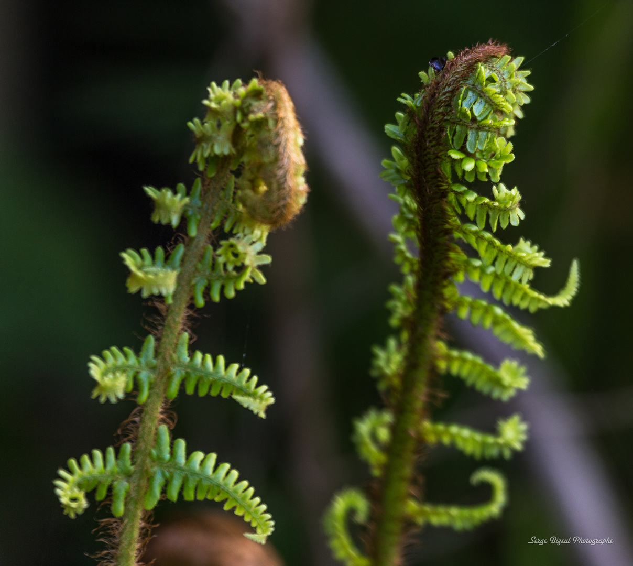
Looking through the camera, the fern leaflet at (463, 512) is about 236 millimeters away.
